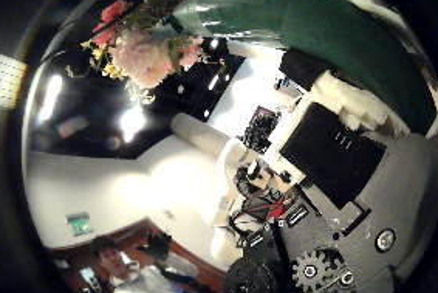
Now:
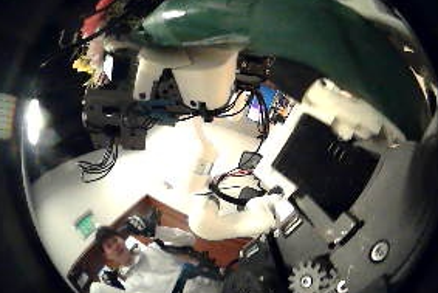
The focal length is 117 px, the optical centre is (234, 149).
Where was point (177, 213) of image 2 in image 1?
[176, 246]
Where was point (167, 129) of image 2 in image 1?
[179, 159]
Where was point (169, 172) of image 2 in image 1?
[173, 202]
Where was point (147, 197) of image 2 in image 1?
[147, 220]
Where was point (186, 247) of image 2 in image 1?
[188, 277]
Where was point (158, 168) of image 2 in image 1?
[163, 194]
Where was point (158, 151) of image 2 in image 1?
[166, 178]
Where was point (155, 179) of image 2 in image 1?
[158, 204]
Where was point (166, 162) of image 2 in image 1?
[172, 190]
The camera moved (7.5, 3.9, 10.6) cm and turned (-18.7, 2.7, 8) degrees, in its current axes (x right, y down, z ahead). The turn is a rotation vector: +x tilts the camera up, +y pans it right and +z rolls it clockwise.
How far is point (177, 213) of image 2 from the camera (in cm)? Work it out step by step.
In image 1: (176, 246)
Lens distortion: too large to triangulate
Depth: about 134.8 cm
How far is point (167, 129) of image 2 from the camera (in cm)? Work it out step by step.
In image 1: (179, 159)
Lens distortion: too large to triangulate
Depth: about 245.0 cm
